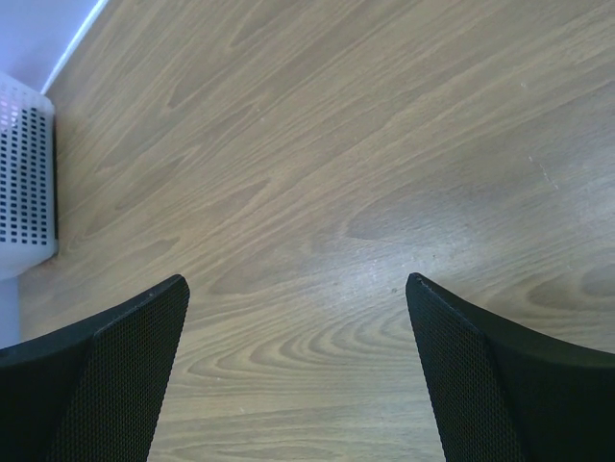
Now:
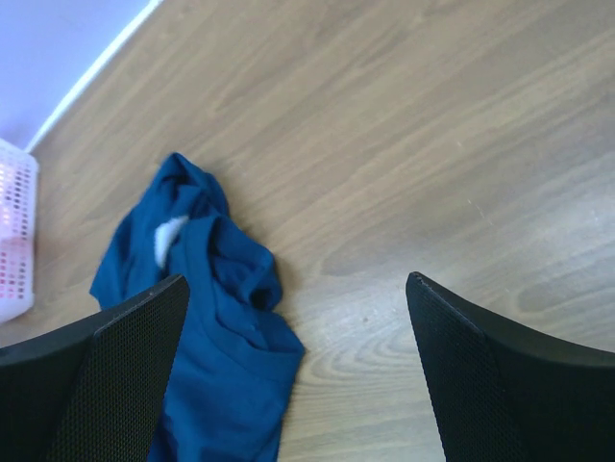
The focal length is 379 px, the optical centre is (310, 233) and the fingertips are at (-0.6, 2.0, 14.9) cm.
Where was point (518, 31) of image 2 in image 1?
out of view
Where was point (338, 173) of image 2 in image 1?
[370, 120]
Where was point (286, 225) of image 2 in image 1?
[309, 179]
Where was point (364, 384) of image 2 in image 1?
[389, 359]
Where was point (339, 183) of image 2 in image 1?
[371, 131]
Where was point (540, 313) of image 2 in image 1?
[609, 298]
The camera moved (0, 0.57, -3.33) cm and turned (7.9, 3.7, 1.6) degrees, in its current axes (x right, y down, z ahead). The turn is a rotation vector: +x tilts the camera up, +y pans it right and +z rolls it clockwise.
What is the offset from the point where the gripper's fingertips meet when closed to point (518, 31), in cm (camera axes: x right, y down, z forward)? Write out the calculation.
Match in image 1: out of view, so can't triangulate
Estimated depth ≈ 23.8 cm
Right of the camera ≈ 13.3 cm
Down from the camera ≈ -12.9 cm
From the fingertips = (right, down, depth) − fingertips = (13.3, -12.9, 23.8) − (-0.6, 2.0, 14.9) = (13.9, -14.9, 8.9) cm
Between the fingers? no
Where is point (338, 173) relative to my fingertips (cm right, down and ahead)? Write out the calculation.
Match in image 1: (370, 120)
Lens distortion: small
Without the rotation = (370, 120) rotated by (-7.9, -3.7, -1.6) degrees = (341, 174)
Disparity in x = 341 − 338 = 3 px, too small to triangulate
Estimated depth ≈ 29.9 cm
Right of the camera = (x − centre x) × depth ÷ focal length = (338 − 310) × 29.9 ÷ 379 = 2.2 cm
Down from the camera = (y − centre y) × depth ÷ focal length = (173 − 233) × 29.9 ÷ 379 = -4.7 cm
From the fingertips = (right, down, depth) − fingertips = (2.2, -4.7, 29.9) − (-0.6, 2.0, 14.9) = (2.8, -6.7, 15.0) cm
Between the fingers? no
